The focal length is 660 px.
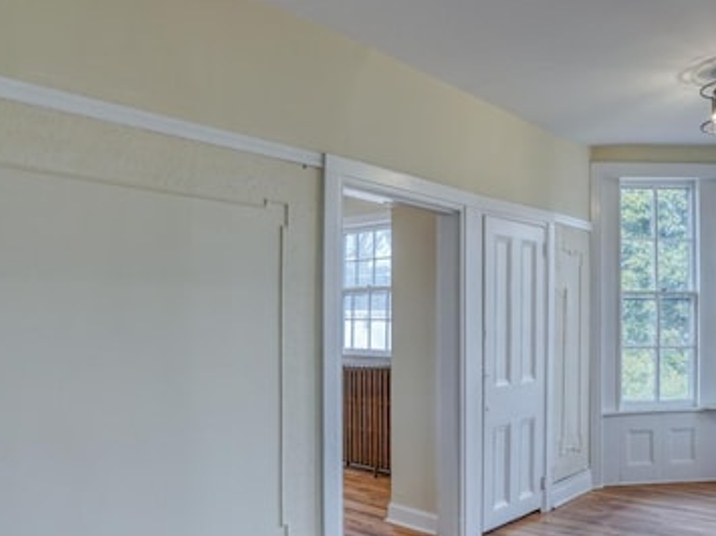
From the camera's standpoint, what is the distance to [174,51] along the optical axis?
9.08 ft

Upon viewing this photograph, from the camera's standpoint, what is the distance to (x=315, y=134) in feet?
10.4

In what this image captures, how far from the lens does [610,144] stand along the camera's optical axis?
16.8ft

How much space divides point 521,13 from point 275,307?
1718mm

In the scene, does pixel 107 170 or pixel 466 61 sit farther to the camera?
pixel 466 61

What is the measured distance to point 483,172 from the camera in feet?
13.5

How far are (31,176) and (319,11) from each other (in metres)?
1.42

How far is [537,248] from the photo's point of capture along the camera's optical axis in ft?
14.8

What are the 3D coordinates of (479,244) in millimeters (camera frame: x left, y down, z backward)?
(-757, -140, -4010)

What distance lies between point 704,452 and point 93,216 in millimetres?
4863

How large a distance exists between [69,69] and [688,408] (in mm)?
4851

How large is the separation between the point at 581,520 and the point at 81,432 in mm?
3184

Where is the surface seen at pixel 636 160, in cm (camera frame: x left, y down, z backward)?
(-227, -88, -515)

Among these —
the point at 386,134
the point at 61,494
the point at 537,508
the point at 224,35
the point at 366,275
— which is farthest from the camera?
the point at 366,275

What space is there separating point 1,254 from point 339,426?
5.19 ft

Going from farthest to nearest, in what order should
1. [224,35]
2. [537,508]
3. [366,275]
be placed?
[366,275], [537,508], [224,35]

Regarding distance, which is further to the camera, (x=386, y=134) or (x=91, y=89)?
(x=386, y=134)

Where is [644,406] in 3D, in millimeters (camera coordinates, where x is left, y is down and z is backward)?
(-2349, 1130, -5025)

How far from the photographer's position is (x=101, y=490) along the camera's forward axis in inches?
97.0

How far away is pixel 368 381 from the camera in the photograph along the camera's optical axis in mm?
5951

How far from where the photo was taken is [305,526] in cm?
302

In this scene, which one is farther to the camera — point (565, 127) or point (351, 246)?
point (351, 246)

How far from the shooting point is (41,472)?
2338mm
